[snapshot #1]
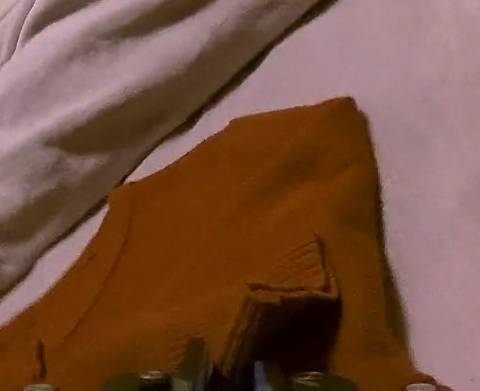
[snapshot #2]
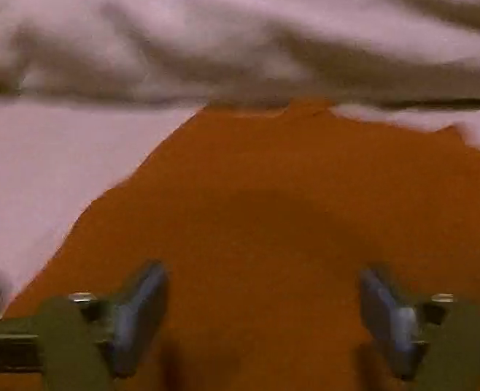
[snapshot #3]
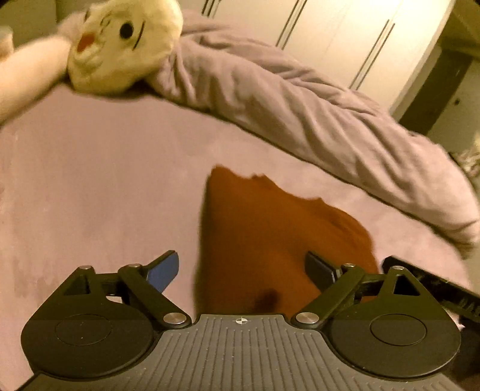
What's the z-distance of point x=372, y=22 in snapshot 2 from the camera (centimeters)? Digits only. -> 38.0
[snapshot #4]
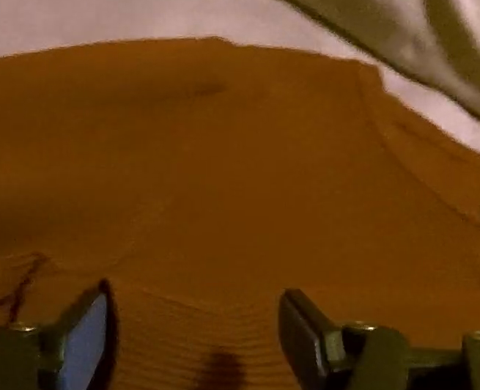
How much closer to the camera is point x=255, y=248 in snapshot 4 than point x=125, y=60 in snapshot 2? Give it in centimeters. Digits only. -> 23.4
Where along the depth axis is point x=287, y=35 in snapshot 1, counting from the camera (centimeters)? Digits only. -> 34.3
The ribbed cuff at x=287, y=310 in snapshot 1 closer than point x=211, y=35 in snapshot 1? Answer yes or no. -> yes
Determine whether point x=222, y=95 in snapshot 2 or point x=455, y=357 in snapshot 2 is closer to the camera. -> point x=455, y=357 in snapshot 2
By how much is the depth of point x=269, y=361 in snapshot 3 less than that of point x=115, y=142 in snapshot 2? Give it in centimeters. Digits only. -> 39.2
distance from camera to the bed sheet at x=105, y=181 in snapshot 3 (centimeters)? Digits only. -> 23.1
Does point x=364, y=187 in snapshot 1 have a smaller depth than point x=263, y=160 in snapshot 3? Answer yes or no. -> yes
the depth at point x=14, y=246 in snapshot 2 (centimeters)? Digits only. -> 35.4
